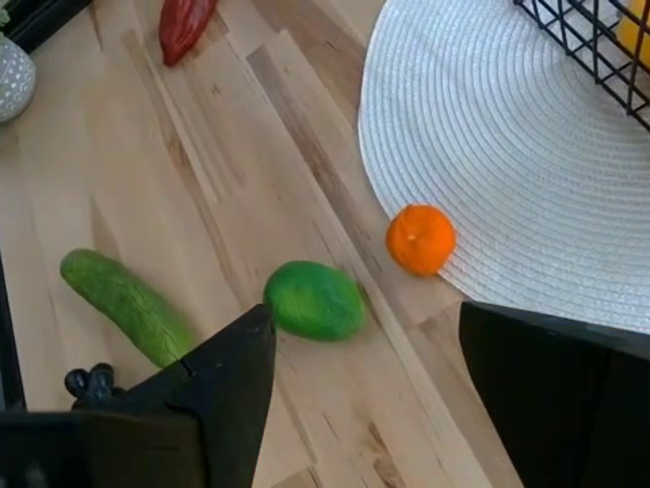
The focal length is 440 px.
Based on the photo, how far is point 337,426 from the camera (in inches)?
10.95

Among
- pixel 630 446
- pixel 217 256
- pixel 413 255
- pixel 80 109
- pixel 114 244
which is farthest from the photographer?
pixel 80 109

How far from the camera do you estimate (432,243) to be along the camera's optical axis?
0.260 metres

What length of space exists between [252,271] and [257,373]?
0.249 m

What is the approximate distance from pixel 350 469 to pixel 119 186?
12.34 inches

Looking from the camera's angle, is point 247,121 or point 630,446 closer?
point 630,446

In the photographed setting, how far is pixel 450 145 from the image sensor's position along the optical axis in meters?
0.302

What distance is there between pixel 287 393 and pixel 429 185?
0.171 meters

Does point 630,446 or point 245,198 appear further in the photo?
point 245,198

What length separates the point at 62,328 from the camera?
383 millimetres

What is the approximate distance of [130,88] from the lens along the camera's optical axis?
0.441 m

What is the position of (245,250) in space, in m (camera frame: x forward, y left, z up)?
(0.338, 0.061, -0.005)

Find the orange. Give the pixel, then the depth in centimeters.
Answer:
(419, 240), 26.1 centimeters

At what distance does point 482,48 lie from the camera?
0.314m

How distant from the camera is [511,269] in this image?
0.875 ft

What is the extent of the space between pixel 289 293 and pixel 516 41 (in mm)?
236

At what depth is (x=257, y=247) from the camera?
335mm

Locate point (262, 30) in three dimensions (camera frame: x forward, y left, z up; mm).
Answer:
(398, 57, 194)

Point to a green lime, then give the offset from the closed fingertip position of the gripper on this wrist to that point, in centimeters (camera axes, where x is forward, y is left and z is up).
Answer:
[314, 301], offset (15.2, 1.8, -1.5)
